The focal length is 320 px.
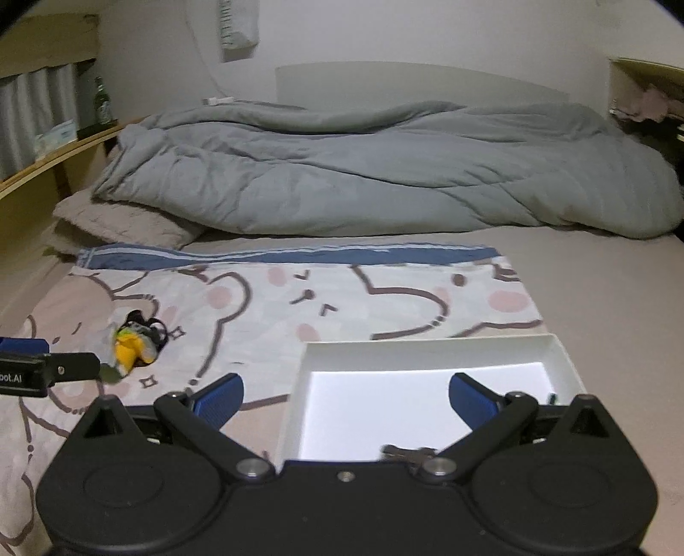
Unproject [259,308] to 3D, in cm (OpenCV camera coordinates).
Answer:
(-13.8, 1.8, 47.9)

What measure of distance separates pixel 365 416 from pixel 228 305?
11.18 inches

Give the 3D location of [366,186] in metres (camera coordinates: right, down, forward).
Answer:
(0.039, -0.245, 0.676)

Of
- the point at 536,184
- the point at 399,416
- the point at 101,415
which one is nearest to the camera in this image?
the point at 101,415

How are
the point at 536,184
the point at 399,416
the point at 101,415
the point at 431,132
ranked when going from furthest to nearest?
the point at 431,132 > the point at 536,184 > the point at 399,416 > the point at 101,415

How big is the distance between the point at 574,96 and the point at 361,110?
0.943m

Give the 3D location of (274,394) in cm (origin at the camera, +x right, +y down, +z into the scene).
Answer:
(-9.0, 11.7, 36.5)

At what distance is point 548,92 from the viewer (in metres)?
0.886

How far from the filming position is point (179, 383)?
1.226 feet

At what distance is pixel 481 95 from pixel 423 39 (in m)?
0.297

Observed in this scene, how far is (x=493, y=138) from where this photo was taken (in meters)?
0.791

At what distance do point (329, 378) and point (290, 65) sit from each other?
1.097m

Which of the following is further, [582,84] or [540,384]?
[582,84]

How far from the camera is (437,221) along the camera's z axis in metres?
0.673

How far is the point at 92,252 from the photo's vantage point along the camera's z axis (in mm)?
594

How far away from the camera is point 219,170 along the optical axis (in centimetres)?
68.1

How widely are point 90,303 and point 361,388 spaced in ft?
1.858

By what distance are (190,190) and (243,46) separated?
66.3 cm

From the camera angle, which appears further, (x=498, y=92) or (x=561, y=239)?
(x=498, y=92)

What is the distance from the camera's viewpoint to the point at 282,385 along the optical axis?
375mm

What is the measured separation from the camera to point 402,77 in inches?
36.53

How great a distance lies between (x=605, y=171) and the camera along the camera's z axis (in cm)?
64.6

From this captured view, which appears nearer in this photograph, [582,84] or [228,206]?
[228,206]
